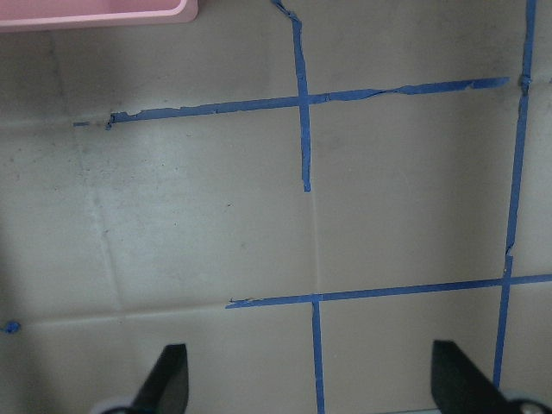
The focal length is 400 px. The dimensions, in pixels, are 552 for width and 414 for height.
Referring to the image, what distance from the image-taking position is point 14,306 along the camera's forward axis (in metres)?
0.501

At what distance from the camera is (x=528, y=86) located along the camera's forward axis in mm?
429

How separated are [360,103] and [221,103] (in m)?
0.151

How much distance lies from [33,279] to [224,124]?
30.5 centimetres

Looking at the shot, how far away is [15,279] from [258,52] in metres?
0.399

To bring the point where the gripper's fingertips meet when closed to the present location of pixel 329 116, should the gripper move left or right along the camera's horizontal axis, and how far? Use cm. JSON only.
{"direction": "right", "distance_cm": 4.4}

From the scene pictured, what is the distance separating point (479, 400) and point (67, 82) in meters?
0.459

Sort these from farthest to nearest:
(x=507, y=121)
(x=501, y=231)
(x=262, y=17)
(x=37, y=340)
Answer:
(x=37, y=340) → (x=501, y=231) → (x=507, y=121) → (x=262, y=17)

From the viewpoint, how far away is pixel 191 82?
0.425 metres

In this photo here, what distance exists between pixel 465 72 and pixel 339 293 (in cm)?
29.0

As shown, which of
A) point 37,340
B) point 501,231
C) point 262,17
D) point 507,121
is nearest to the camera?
point 262,17

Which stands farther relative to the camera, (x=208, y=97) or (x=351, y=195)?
(x=351, y=195)

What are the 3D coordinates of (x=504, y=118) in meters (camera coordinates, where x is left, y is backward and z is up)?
(-0.249, -0.439, 0.097)

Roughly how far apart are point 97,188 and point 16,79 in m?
0.139

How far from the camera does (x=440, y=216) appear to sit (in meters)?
0.472

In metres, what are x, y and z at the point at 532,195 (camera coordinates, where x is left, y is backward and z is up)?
(-0.296, -0.465, 0.014)

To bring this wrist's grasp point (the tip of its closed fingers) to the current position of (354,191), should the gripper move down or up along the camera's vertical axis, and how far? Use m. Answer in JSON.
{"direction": "up", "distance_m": 0.075}

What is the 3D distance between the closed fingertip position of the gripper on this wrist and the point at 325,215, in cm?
31.7

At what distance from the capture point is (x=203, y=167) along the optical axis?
45.2cm

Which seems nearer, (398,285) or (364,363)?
(398,285)

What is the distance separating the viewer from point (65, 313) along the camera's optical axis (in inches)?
19.89

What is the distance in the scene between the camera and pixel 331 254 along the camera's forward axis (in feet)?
1.590

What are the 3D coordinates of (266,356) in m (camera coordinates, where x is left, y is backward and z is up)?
(0.015, -0.527, -0.196)

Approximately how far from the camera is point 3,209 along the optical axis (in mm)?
464

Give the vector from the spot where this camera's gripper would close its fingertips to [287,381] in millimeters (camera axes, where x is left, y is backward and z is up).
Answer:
(-1, -379, -177)

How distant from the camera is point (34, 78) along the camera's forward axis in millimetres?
422

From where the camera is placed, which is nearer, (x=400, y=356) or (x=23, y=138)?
(x=23, y=138)
